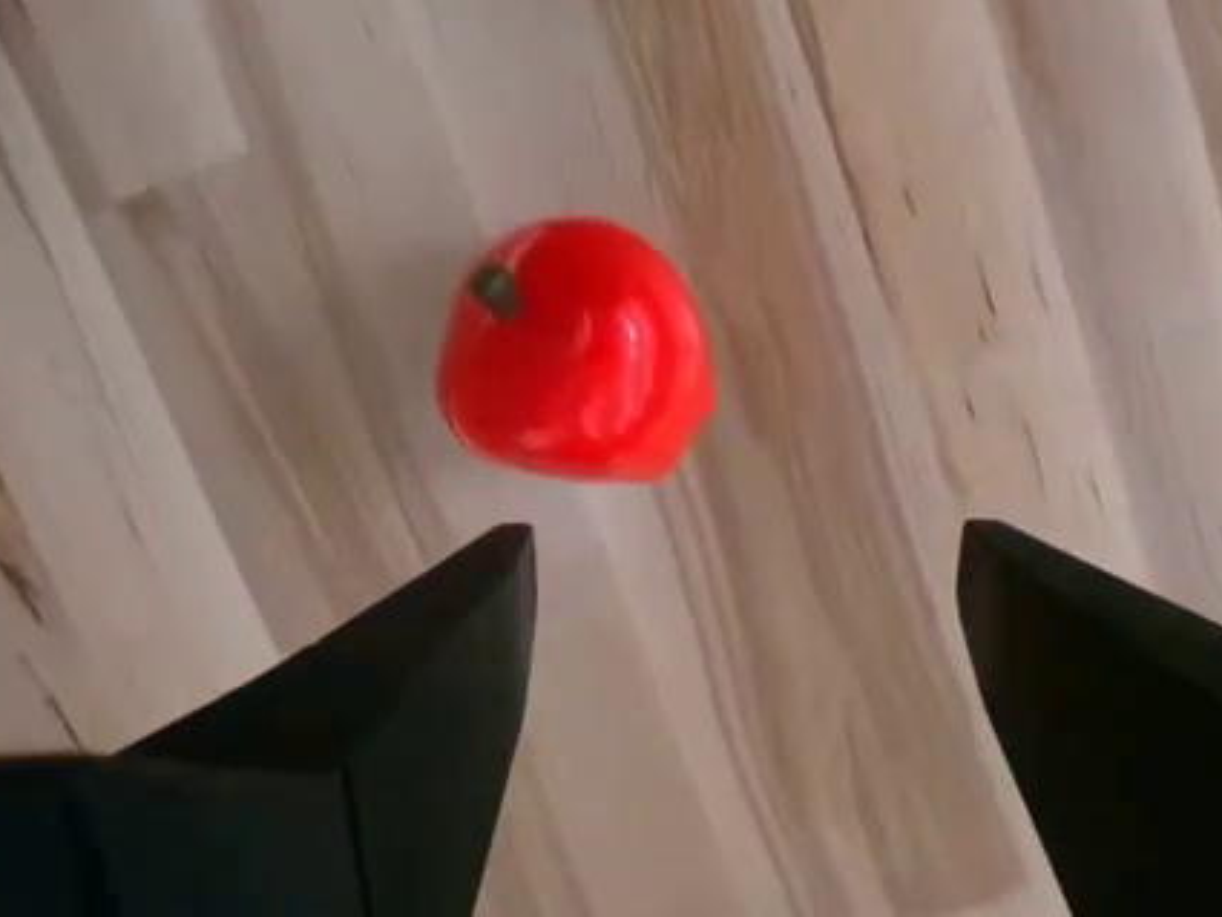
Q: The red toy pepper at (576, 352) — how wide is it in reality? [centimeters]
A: It measures about 5.6 centimetres.
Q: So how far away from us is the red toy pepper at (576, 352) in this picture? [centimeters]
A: The red toy pepper at (576, 352) sits about 18.0 centimetres away.
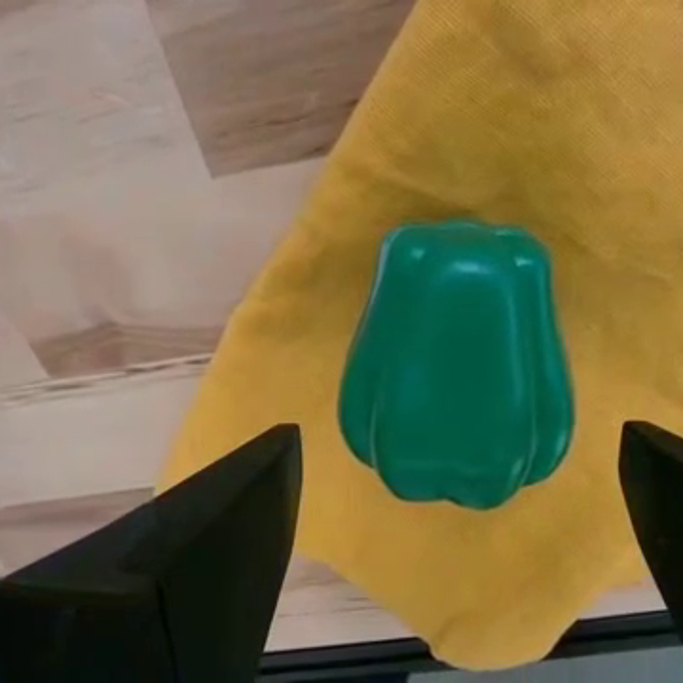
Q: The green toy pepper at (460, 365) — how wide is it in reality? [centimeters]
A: It measures about 4.2 centimetres.
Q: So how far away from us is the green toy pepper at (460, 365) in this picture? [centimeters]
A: The green toy pepper at (460, 365) sits about 10.9 centimetres away.
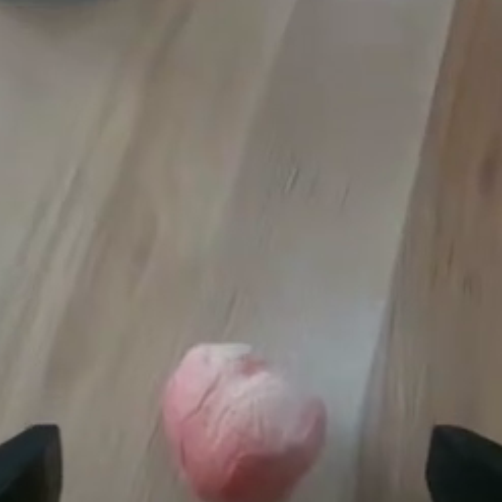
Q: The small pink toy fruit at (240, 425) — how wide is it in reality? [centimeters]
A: It measures about 3.1 centimetres.
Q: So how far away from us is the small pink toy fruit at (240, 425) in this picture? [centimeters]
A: The small pink toy fruit at (240, 425) sits about 11.6 centimetres away.
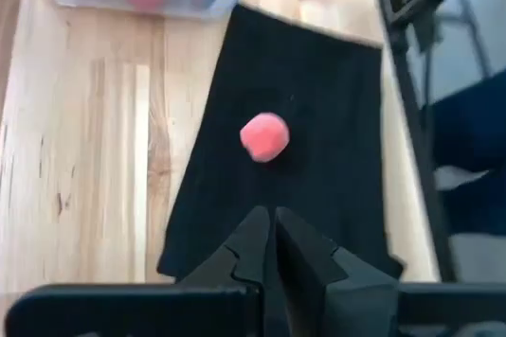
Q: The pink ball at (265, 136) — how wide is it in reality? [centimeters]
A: It measures about 3.3 centimetres.
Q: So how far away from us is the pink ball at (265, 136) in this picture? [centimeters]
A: The pink ball at (265, 136) sits about 20.8 centimetres away.
